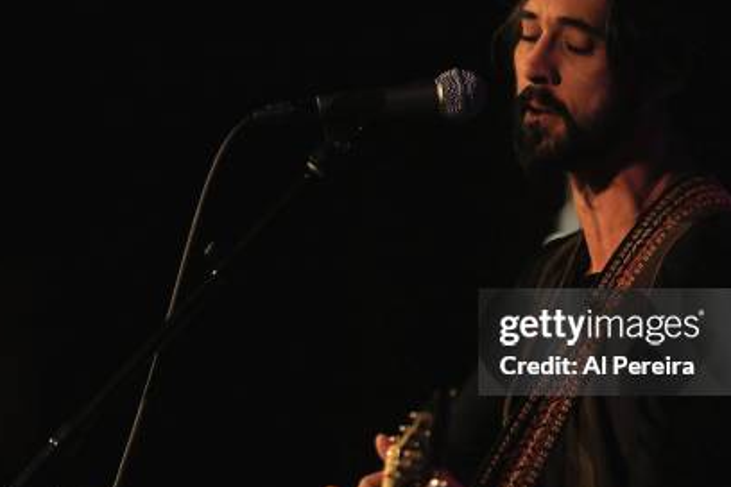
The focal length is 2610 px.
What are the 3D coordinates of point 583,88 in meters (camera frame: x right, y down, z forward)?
(0.46, -0.33, 5.48)

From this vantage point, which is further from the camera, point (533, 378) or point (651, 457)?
point (533, 378)

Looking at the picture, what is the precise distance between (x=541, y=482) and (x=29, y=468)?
1.33 m

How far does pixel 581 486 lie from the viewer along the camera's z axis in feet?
17.0

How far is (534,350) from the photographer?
5774 millimetres

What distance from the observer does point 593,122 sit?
547cm

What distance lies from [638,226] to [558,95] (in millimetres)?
327

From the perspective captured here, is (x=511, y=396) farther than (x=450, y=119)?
Yes

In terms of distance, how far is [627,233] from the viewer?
5.50 meters

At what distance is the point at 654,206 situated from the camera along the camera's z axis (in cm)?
543

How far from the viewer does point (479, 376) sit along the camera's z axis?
611 centimetres

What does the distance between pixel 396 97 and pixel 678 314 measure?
0.71 metres

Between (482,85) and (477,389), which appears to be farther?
(477,389)

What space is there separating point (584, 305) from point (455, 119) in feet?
3.18

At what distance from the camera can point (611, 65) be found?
18.0 ft

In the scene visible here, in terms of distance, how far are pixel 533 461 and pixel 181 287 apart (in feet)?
3.22

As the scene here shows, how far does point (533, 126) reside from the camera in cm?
557

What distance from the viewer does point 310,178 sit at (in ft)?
15.3

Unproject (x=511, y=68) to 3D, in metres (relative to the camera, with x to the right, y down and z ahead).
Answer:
(0.38, -0.45, 6.70)

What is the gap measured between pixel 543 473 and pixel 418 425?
160 centimetres

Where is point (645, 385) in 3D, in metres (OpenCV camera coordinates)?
(0.53, 0.27, 4.96)
